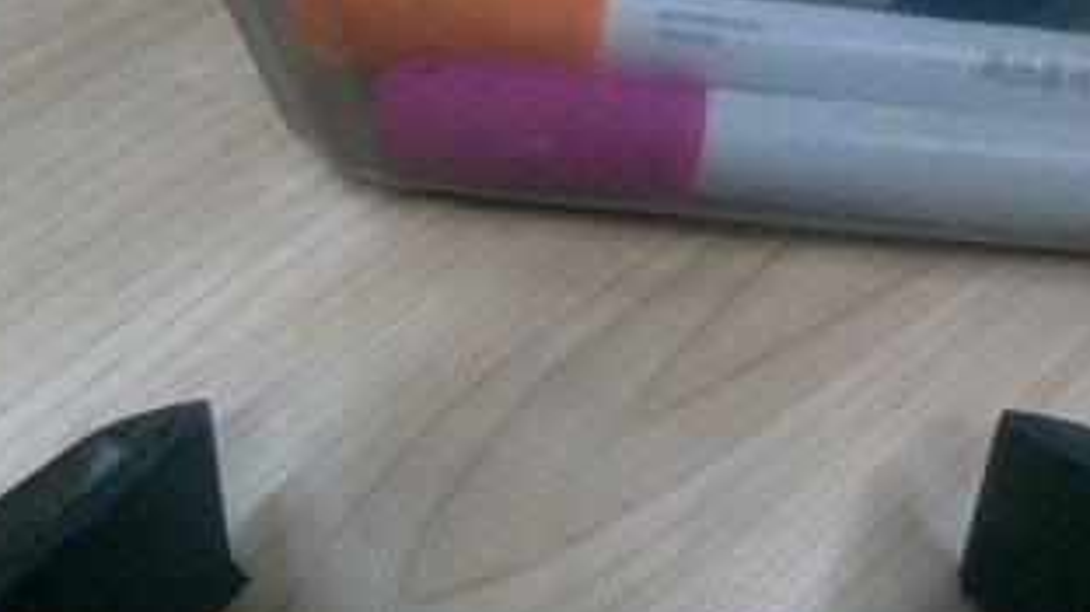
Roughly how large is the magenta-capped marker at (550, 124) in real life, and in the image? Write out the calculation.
Real size ≈ 4.5 cm
Edges: (376, 108), (700, 139)
Apparent size = √((700 - 376)² + (139 - 108)²) = 325 px
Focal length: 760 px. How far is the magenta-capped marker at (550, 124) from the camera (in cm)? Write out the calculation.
Distance from the camera = focal length · real size / apparent size = 760 · 4.5 / 325 = 10.5 cm
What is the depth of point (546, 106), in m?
0.104
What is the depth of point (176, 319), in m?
0.113
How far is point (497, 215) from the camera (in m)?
0.122
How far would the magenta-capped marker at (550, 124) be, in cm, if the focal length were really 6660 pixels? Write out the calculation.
Distance from the camera = focal length · real size / apparent size = 6660 · 4.5 / 325 = 92.2 cm
